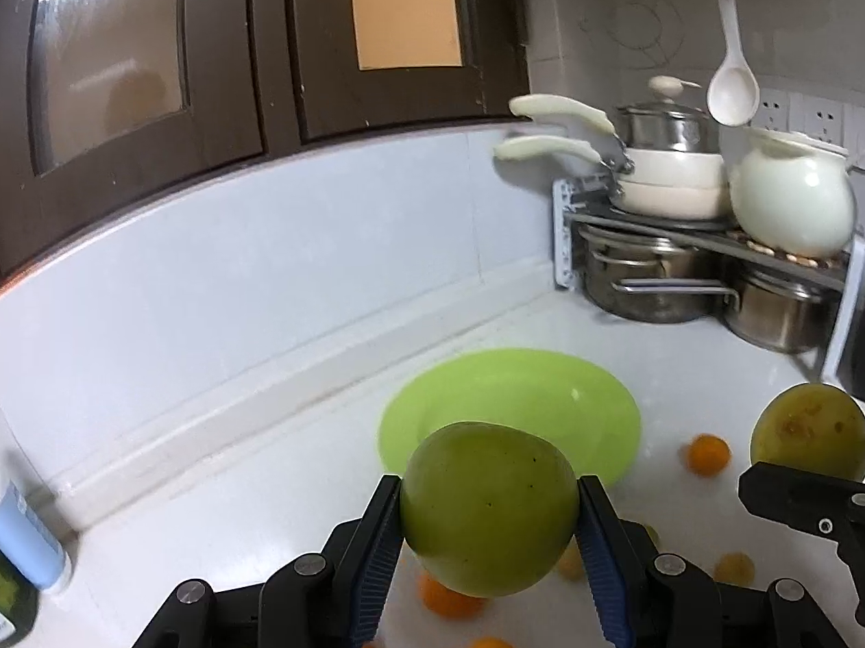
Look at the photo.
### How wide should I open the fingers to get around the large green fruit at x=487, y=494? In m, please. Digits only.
0.04

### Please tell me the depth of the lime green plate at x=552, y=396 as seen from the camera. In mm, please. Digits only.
391

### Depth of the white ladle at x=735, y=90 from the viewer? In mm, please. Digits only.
358

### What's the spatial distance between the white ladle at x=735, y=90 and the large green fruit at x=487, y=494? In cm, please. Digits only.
55

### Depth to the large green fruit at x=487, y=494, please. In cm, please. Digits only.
9

